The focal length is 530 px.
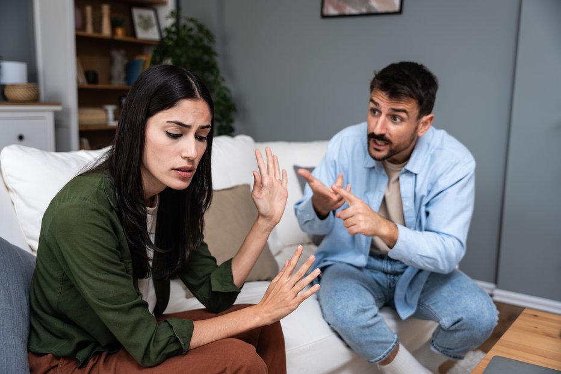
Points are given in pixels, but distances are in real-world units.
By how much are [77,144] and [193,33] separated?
1.20 m

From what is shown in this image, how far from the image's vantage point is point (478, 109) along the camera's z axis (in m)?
2.94

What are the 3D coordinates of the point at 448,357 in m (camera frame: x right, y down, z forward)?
(0.56, 0.57, 1.77)

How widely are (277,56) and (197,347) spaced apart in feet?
9.51

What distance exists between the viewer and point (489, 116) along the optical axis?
9.53 ft

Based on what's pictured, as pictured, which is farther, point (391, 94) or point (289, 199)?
point (289, 199)

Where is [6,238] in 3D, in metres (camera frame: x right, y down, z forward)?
(-0.74, 0.14, 1.43)

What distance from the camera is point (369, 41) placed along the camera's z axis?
3.30 meters

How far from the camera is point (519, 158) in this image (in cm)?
275

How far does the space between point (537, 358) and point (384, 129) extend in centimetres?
81

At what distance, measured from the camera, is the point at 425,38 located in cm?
308

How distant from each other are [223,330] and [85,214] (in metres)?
0.38

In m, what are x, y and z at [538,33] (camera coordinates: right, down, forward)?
(1.29, -0.77, 2.65)

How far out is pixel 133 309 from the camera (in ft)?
3.40

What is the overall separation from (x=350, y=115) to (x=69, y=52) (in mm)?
1895

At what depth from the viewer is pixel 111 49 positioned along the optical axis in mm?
4242

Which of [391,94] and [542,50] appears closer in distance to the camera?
[391,94]

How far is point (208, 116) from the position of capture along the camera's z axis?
1.16 metres

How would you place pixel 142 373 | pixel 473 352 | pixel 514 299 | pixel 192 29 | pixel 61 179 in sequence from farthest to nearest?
1. pixel 192 29
2. pixel 514 299
3. pixel 473 352
4. pixel 61 179
5. pixel 142 373

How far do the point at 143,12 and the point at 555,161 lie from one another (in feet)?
10.1

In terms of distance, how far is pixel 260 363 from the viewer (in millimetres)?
1102

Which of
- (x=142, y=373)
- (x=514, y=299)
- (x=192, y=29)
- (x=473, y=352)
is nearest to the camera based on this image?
(x=142, y=373)

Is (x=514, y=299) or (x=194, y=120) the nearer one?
(x=194, y=120)
